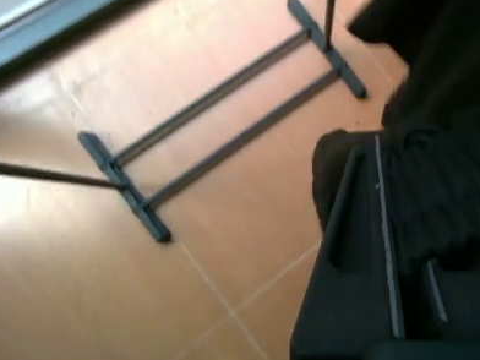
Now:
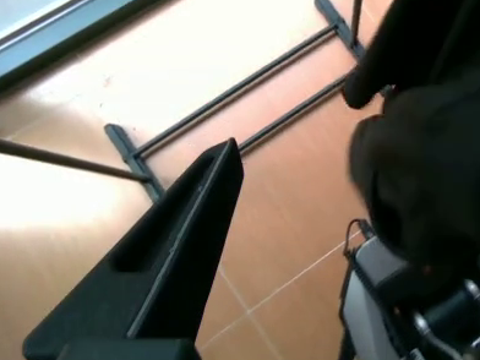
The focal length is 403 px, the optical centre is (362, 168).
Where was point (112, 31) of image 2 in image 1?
[80, 37]
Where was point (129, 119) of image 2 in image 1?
[102, 126]
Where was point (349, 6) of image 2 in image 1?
[322, 9]
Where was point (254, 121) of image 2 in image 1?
[232, 125]
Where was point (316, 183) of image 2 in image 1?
[294, 184]
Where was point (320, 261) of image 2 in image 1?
[300, 260]
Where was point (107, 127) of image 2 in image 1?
[80, 136]
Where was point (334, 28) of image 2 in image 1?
[307, 32]
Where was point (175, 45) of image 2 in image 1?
[148, 51]
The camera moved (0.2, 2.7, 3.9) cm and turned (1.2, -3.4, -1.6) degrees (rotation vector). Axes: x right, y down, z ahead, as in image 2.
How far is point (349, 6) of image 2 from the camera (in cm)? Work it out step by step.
Match in image 1: (322, 9)
Lens distortion: small
Corrected for the turn = (322, 9) rotated by (-1.2, 3.4, 1.6) degrees = (351, 19)
Shift in y = 19 - 6 = 13 px
Pixels from centre = 19 - 168 = -149 px
Depth = (focal length · move down - pixels from centre · move ahead) / shift = (403 · 2.7 - (-149) · 3.9) / 13 = (1088.1 - (-581.1)) / 13 = 1669.2 / 13 = 128.4 cm
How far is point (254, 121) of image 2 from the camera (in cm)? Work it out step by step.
Match in image 1: (232, 125)
Lens distortion: small
Corrected for the turn = (232, 125) rotated by (-1.2, 3.4, 1.6) degrees = (259, 131)
Shift in y = 131 - 121 = 10 px
Pixels from centre = 131 - 168 = -37 px
Depth = (focal length · move down - pixels from centre · move ahead) / shift = (403 · 2.7 - (-37) · 3.9) / 10 = (1088.1 - (-144.3)) / 10 = 1232.4 / 10 = 123.2 cm
